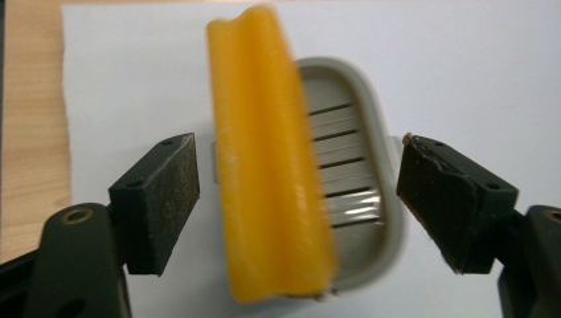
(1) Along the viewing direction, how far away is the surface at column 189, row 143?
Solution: I'd say 9.8 cm.
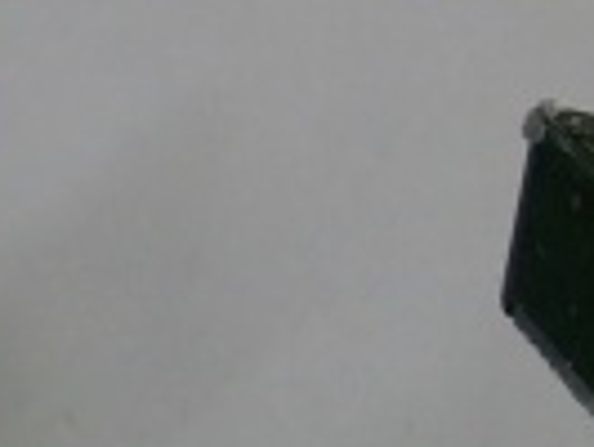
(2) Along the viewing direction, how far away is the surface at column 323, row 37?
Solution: I'd say 19.7 cm.
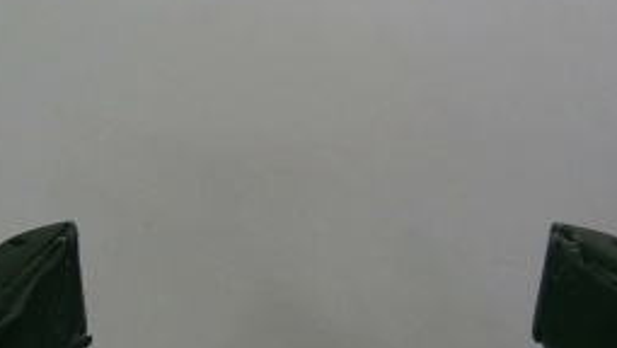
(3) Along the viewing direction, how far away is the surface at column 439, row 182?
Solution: I'd say 18.7 cm.
